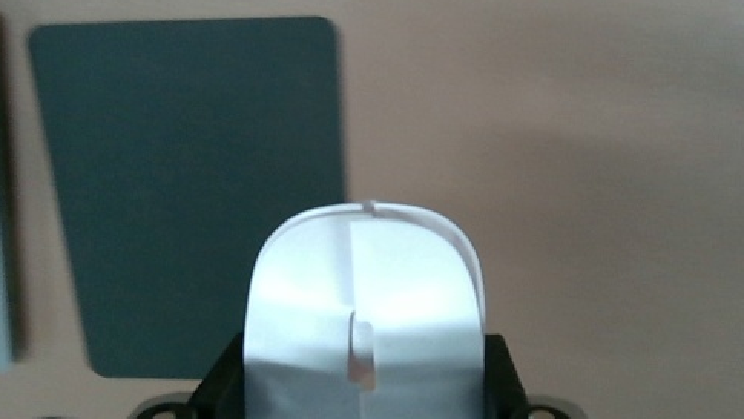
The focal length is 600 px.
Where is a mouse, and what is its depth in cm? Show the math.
Pixel: (364, 366)
Edges: (244, 359), (482, 359)
Size in the image = 482 - 244 = 238 px
Actual size: about 5.3 cm
Distance = focal length * actual size / size in the image = 600 * 5.3 / 238 = 13.4 cm
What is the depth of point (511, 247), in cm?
31.6
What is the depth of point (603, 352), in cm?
32.9
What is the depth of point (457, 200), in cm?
31.0
